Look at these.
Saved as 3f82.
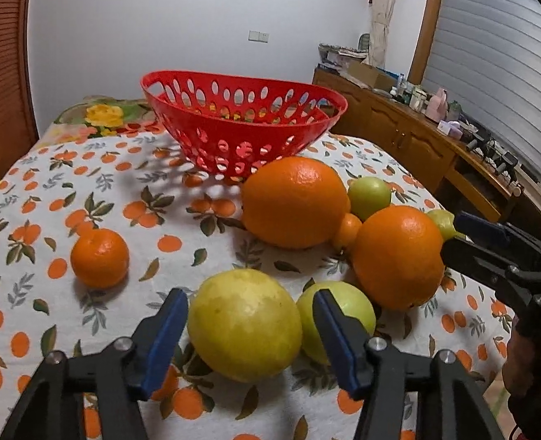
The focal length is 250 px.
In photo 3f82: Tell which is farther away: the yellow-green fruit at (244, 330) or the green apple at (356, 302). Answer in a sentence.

The green apple is more distant.

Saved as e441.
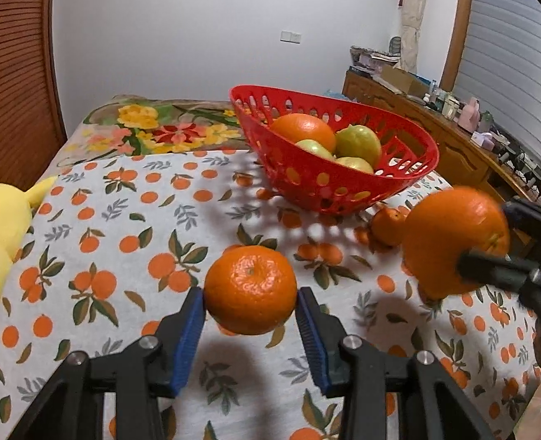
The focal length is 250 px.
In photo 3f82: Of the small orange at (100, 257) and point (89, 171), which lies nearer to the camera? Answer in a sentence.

The small orange at (100, 257) is closest.

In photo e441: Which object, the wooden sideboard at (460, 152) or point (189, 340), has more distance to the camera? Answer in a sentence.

The wooden sideboard at (460, 152) sits farther back.

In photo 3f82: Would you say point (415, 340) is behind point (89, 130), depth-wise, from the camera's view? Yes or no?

no

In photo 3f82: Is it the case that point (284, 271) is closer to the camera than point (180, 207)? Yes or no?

yes

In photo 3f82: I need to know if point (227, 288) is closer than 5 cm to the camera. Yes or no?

no

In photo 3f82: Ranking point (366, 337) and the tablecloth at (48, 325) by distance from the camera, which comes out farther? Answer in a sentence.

It's the tablecloth at (48, 325).

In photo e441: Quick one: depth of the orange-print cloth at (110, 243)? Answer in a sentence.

I'd estimate 20.2 cm.

